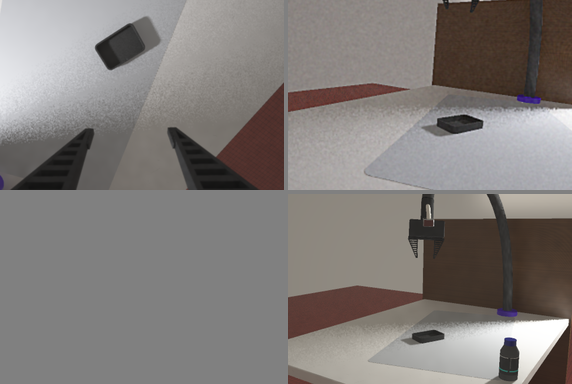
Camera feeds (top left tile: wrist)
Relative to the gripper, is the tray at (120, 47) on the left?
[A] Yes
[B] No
[A]
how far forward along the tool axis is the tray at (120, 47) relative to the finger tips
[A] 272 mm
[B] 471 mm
[A]
